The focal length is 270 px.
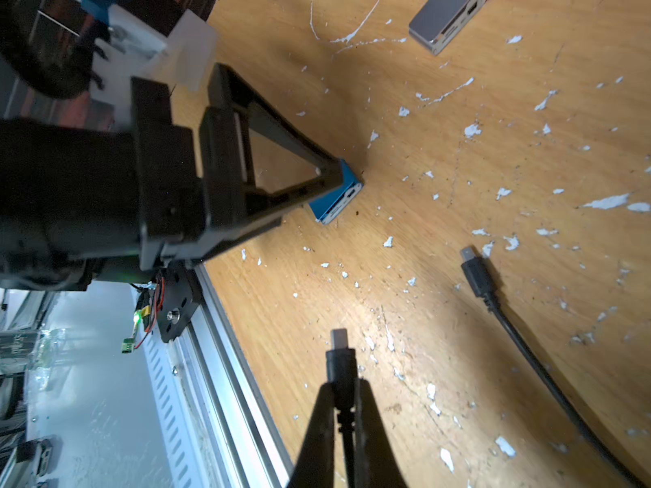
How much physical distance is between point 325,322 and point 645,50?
0.214m

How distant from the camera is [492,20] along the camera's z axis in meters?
0.162

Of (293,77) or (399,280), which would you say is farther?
(293,77)

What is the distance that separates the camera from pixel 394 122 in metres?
0.191

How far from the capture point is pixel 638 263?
10.8 cm

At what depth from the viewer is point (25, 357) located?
62.9 centimetres

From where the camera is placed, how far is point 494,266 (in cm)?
13.9

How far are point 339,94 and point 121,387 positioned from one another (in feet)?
1.392

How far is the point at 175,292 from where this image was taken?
31.2 centimetres

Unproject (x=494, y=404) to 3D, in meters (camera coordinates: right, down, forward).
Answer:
(0.083, 0.073, 0.130)

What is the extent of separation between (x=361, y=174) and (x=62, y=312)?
2.338 feet

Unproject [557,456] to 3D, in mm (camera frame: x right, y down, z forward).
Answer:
(100, 85, 114)

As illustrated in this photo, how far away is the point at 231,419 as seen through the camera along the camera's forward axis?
23.8 cm

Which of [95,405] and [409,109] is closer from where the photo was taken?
[409,109]

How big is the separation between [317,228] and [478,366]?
5.34 inches

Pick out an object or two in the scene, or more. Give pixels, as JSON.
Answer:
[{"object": "black cable plug", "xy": [340, 363]}]

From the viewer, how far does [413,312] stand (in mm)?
161

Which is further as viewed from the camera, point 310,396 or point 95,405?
point 95,405
